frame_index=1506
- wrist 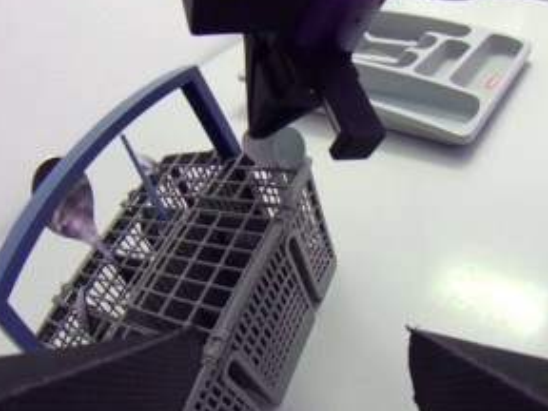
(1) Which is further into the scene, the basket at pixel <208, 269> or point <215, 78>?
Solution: Between the basket at pixel <208, 269> and point <215, 78>, the object deeper in the scene is point <215, 78>.
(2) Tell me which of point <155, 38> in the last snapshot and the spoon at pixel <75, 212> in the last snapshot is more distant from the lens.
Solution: Between point <155, 38> in the last snapshot and the spoon at pixel <75, 212> in the last snapshot, the object deeper in the scene is point <155, 38> in the last snapshot.
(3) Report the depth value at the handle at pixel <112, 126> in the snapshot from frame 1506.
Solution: The camera sees the handle at pixel <112, 126> in the snapshot from frame 1506 at a depth of 9.2 inches.
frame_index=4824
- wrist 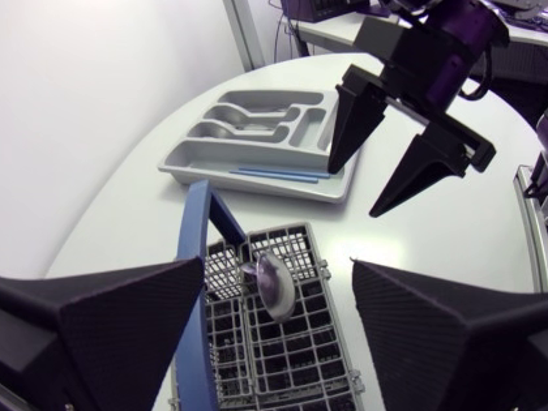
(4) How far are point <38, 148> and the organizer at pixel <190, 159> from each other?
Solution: A straight line from point <38, 148> to the organizer at pixel <190, 159> would be 14.6 inches long.
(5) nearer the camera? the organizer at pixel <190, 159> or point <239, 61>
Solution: In the depth comparison of the organizer at pixel <190, 159> and point <239, 61>, the closer one is the organizer at pixel <190, 159>.
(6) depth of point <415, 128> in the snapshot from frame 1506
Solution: Seen from the camera, point <415, 128> in the snapshot from frame 1506 lies at a depth of 18.6 inches.
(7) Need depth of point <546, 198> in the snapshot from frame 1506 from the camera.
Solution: Point <546, 198> in the snapshot from frame 1506 has a depth from the camera of 14.3 inches.
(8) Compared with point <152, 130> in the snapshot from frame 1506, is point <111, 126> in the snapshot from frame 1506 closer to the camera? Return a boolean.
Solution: true
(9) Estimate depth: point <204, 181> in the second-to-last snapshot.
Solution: From the lens, point <204, 181> in the second-to-last snapshot is about 13.0 inches away.
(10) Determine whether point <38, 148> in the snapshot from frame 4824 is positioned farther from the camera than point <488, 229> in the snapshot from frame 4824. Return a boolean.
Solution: true
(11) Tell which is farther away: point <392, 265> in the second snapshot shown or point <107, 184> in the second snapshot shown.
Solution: Of the pair point <392, 265> in the second snapshot shown and point <107, 184> in the second snapshot shown, the one farther out is point <107, 184> in the second snapshot shown.
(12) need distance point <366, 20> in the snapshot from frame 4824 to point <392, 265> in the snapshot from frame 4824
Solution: Taking depth into account, point <366, 20> in the snapshot from frame 4824 and point <392, 265> in the snapshot from frame 4824 are 11.4 inches apart.
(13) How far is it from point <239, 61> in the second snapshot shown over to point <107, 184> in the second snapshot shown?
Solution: Measured point to point, point <239, 61> in the second snapshot shown and point <107, 184> in the second snapshot shown are 33.8 inches apart.
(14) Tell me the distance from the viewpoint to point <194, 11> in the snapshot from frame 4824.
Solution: Point <194, 11> in the snapshot from frame 4824 lies at roughly 35.3 inches from the camera.
